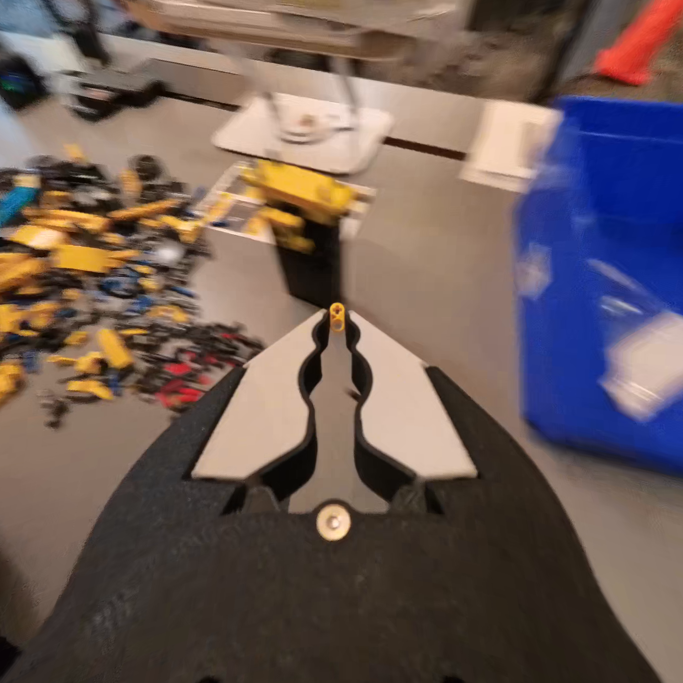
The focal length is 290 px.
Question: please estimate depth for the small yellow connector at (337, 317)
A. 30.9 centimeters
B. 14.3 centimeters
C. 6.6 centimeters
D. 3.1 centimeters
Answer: B

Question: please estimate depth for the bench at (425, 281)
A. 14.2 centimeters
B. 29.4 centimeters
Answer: B

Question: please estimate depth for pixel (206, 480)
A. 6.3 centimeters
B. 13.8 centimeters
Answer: A

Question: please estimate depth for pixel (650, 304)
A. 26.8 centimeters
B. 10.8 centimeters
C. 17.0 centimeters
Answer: A

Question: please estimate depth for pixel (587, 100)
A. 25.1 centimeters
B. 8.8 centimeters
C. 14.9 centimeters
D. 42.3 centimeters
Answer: A

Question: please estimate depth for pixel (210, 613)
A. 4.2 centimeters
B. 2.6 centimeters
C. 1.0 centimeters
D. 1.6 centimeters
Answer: A

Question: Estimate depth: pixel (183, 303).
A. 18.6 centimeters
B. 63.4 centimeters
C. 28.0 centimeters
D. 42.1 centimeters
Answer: C

